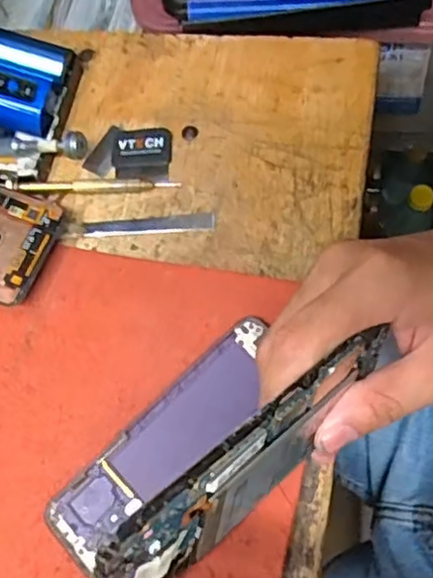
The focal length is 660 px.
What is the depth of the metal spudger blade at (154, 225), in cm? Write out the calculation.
Endpoints: (80, 232), (215, 220)
Physical size ≈ 8.7 cm
Size in pixels = √((215 - 80)² + (232 - 220)²) = 136 px
Depth = focal length · physical size / size in pixels = 660 · 8.7 / 136 = 42.2 cm
